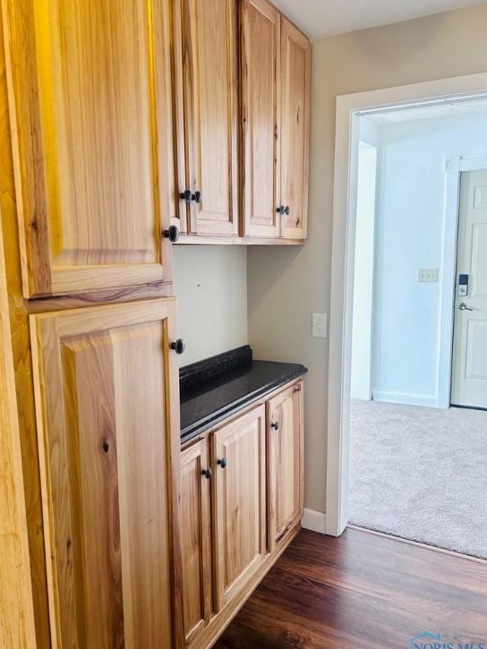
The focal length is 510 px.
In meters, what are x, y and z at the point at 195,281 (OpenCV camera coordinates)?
(-0.22, -0.19, 2.29)

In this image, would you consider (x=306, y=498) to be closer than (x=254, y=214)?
No

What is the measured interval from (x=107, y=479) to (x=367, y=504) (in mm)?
2241

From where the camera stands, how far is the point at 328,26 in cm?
230

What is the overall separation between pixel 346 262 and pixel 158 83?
148 centimetres

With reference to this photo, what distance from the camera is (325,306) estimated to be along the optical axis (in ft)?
8.38

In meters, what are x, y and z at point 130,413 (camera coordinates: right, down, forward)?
(-0.26, 0.20, 1.16)

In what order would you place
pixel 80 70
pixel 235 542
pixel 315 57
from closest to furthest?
pixel 80 70
pixel 235 542
pixel 315 57

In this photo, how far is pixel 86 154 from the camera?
1.01m

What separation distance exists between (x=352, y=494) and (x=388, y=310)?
86.2 inches

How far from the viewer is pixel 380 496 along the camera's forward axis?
305 cm

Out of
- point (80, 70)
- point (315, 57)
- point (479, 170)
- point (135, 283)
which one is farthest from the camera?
point (479, 170)

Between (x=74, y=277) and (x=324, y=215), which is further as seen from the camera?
(x=324, y=215)

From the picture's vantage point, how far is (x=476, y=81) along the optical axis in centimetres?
216

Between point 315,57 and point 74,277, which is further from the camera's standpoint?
point 315,57

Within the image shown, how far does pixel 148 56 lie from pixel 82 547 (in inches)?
43.1

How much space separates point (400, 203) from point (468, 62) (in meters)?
2.50

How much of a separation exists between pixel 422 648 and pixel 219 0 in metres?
2.44

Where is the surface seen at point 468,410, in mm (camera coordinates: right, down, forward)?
(2025, 773, 4577)

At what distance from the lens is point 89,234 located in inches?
40.5

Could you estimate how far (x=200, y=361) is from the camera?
7.62 feet

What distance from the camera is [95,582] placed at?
3.52ft

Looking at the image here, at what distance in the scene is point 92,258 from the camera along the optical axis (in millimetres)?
1044
